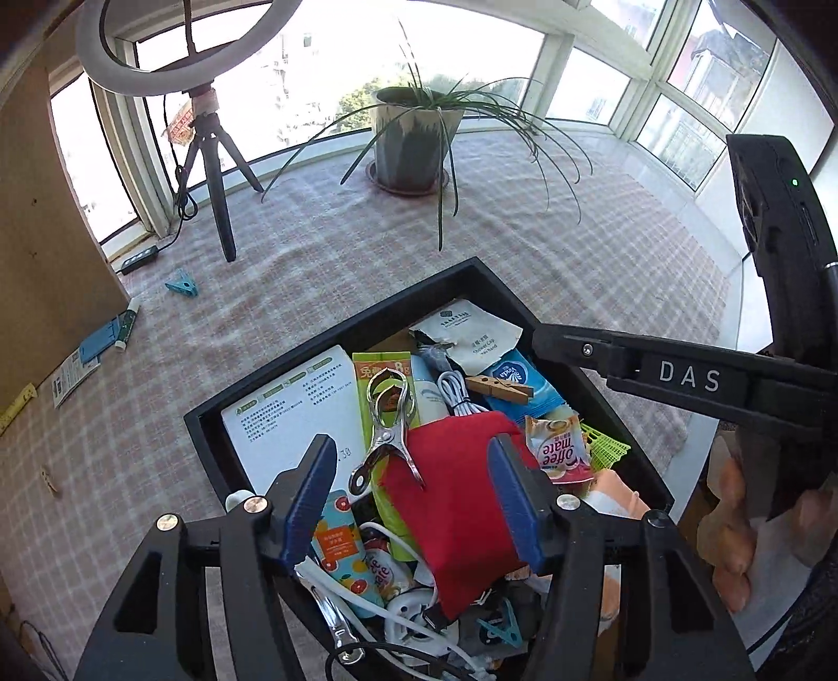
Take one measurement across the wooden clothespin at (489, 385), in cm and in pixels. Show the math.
Physical span ≈ 6.0 cm
Opposite edges: (466, 380), (533, 397)
Span in pixels = √((533 - 466)² + (397 - 380)²) = 69 px
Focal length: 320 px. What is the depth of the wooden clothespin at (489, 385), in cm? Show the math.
Depth = focal length × physical span / span in pixels = 320 × 6.0 / 69 = 27.8 cm
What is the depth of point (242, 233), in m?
0.37
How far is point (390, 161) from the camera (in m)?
0.42
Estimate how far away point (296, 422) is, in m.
0.23
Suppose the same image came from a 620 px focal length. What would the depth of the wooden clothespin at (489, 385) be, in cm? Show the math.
Depth = focal length × physical span / span in pixels = 620 × 6.0 / 69 = 53.9 cm
